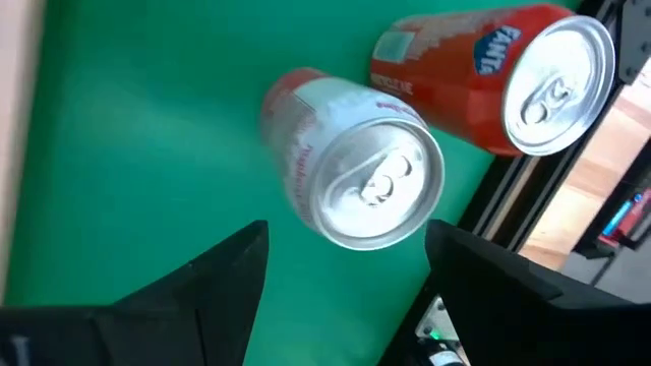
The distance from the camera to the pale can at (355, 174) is 0.12 m.
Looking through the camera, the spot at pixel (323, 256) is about 0.29 m away.
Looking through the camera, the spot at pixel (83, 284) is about 0.23 m away.
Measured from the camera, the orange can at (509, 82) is 0.13 m away.
